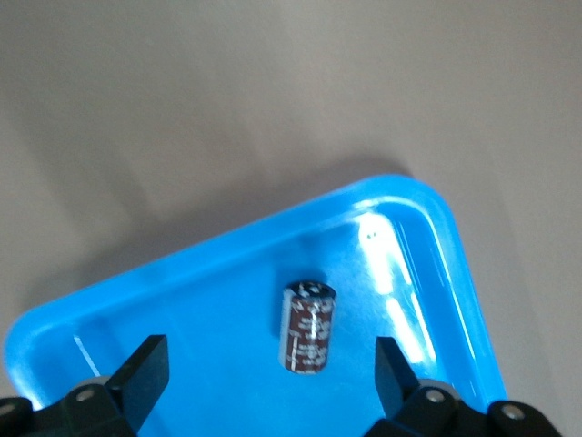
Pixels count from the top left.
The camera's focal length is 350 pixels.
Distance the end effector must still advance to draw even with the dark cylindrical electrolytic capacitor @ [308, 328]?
3.0 cm
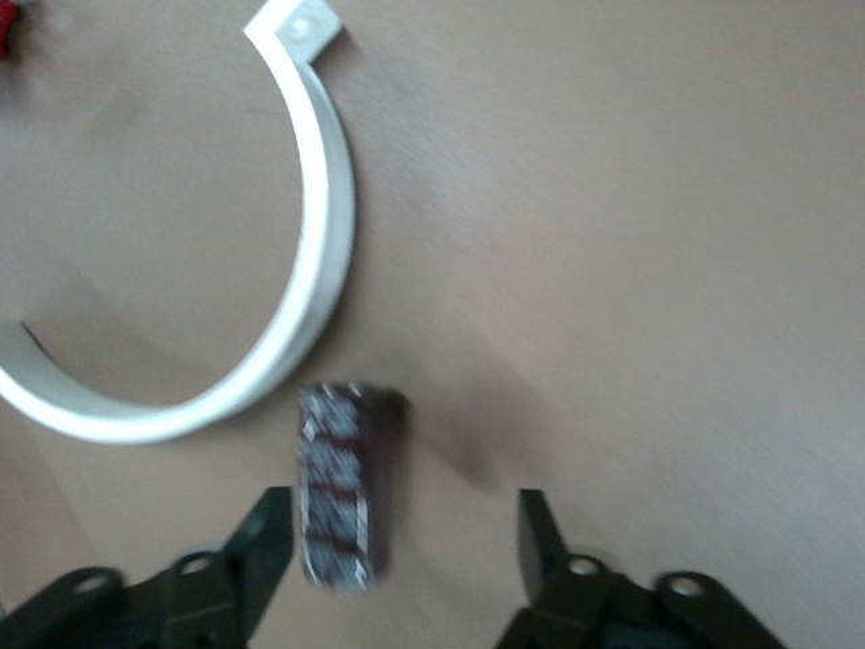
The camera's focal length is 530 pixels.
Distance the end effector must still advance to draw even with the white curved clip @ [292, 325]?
1.2 cm
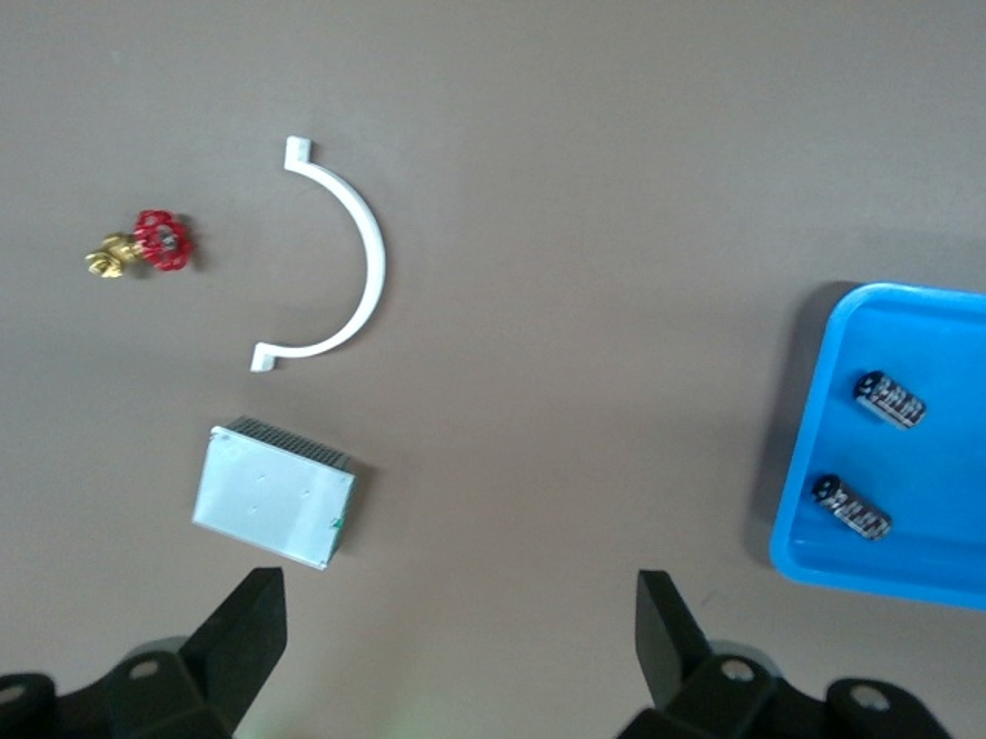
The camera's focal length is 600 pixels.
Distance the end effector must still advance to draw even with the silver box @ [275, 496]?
35.6 cm
